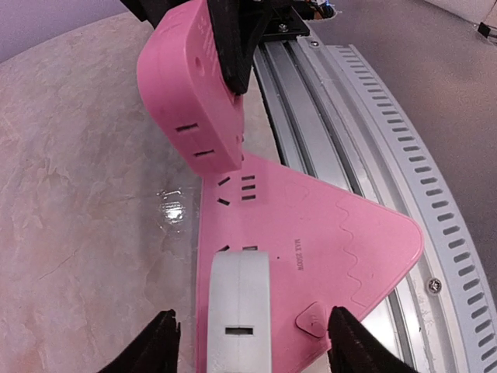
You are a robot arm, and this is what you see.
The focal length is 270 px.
Prompt: Find the left/right offset of the pink plastic socket block at column 187, row 97 relative to the tips of the gripper. Give it in centimetres. A rough figure will do.
Response: left: 2 cm

Prompt: Along the line the hand is pointing, how far ahead of the fingertips does the pink triangular socket board at column 340, row 249 lie? Give it in centimetres. A rough figure will do.
Response: 3 cm

Prompt: Move the jaws to point at the pink triangular socket board at column 340, row 249: how far each way? Give it in centimetres. A rough figure will do.
Response: right: 4 cm and up: 1 cm

Prompt: The pink plastic socket block at column 187, row 97: how far above or below the gripper axis, as the wrist camera sees it? Give it in centimetres. A rough figure will do.
Response: up: 8 cm

